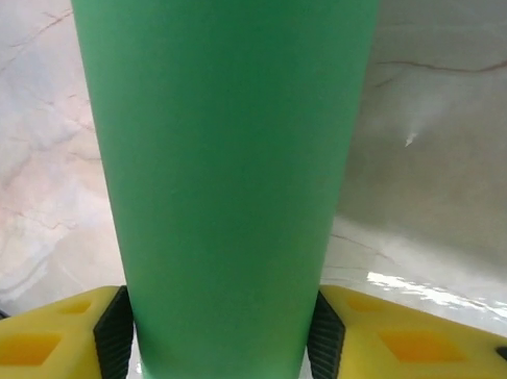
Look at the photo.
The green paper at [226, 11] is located 69 mm from the end effector's fingertips.
